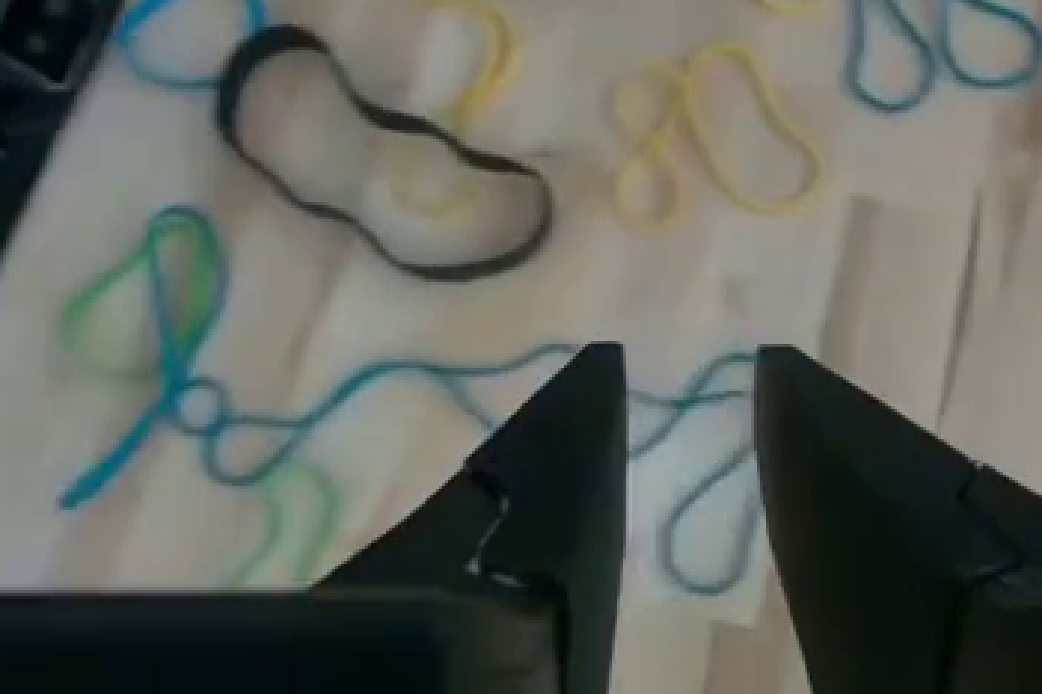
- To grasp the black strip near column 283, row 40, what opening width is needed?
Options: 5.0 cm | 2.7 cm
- 5.0 cm
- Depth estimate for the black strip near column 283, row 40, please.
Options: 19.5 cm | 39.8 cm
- 39.8 cm
